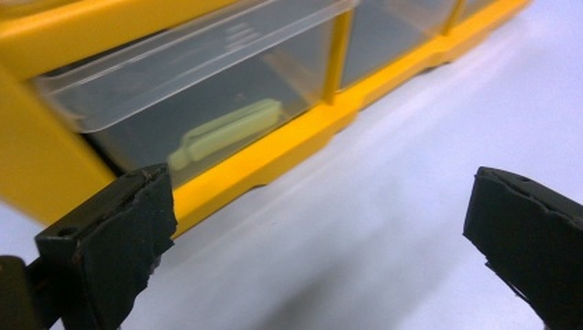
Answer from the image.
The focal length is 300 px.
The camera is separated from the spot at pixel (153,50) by 8.5 centimeters.
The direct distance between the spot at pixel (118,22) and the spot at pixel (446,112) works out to 21.2 centimeters.
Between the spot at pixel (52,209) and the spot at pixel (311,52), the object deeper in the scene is the spot at pixel (311,52).
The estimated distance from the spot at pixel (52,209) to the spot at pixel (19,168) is 2.1 centimeters.
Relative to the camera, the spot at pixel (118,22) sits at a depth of 7.5 centimeters.
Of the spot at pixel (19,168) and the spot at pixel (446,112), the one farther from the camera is the spot at pixel (446,112).
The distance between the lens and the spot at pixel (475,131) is 20.8 centimeters.
